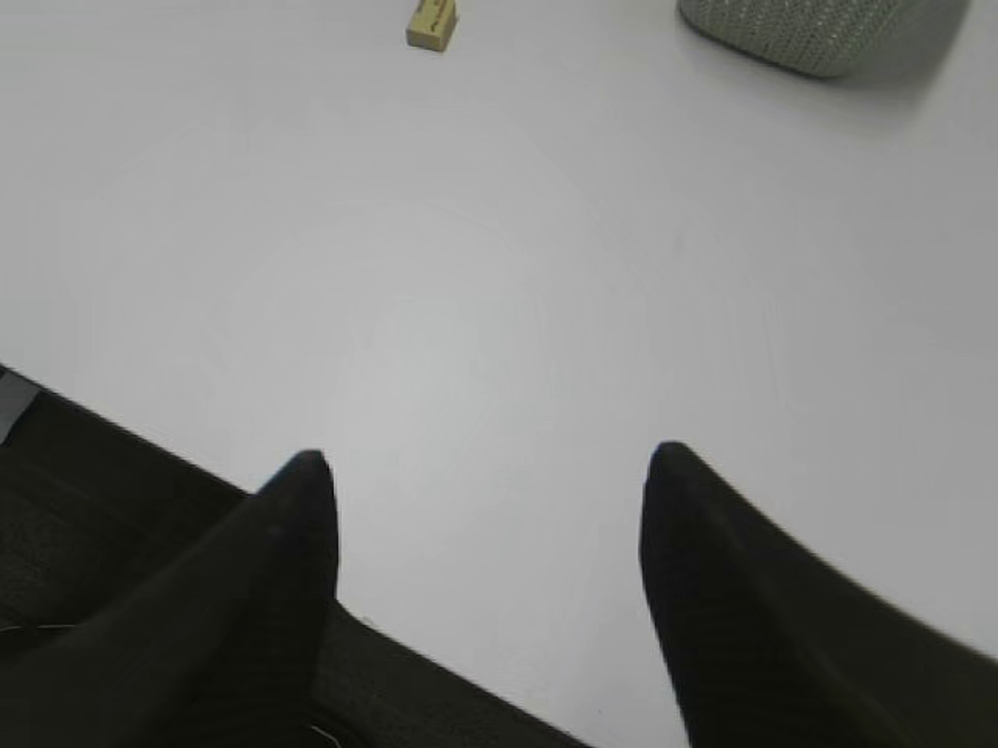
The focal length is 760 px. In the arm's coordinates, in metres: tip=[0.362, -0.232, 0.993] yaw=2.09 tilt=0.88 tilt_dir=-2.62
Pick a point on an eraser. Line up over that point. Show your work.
Eraser: pixel (431, 31)
Spot straight below the gripper: (491, 638)
Error right in the image ≈ -0.031 m
Error up in the image ≈ 0.323 m
Image right, in the arm's axes = (cos(yaw), sin(yaw)) = (cos(2.09), sin(2.09)) = (-0.496, 0.868)
Image up, in the arm's axes = (-sin(yaw), cos(yaw)) = (-0.868, -0.496)
Move = error right × image right + error up × image up = -0.031 × (-0.496, 0.868) + 0.323 × (-0.868, -0.496) = (-0.265, -0.187) m
Target = tip + move = (0.362, -0.232) + (-0.265, -0.187) = (0.097, -0.419) m
Length of the move = √((-0.265)² + (-0.187)²) = 0.324 m
Lined up before moving (within 0.02 m)? 0.324 ≥ 0.02, so no
